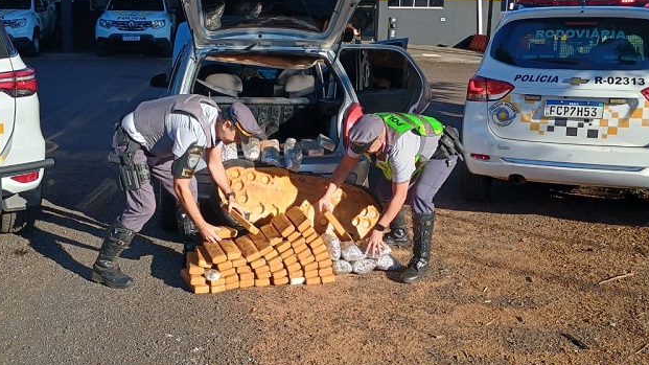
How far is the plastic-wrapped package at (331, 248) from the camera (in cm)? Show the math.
Edge pixels: (325, 233), (337, 260)
Actual size ≈ 19.1 cm
Size in pixels = √((337 − 325)² + (260 − 233)²) = 30 px
Focal length ≈ 780 px
Depth = focal length × actual size / size in pixels = 780 × 19.1 / 30 = 496.6 cm
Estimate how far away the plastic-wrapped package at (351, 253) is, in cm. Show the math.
Edge pixels: (340, 255), (365, 256)
Actual size ≈ 16.3 cm
Size in pixels = √((365 − 340)² + (256 − 255)²) = 25 px
Depth = focal length × actual size / size in pixels = 780 × 16.3 / 25 = 508.6 cm
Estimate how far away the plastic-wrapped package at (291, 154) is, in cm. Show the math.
Edge pixels: (293, 138), (291, 171)
Actual size ≈ 23.5 cm
Size in pixels = √((293 − 291)² + (171 − 138)²) = 33 px
Depth = focal length × actual size / size in pixels = 780 × 23.5 / 33 = 555.5 cm
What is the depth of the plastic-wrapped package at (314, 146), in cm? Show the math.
Edge pixels: (301, 148), (324, 148)
Actual size ≈ 16.4 cm
Size in pixels = 324 − 301 = 23 px
Depth = focal length × actual size / size in pixels = 780 × 16.4 / 23 = 556.2 cm
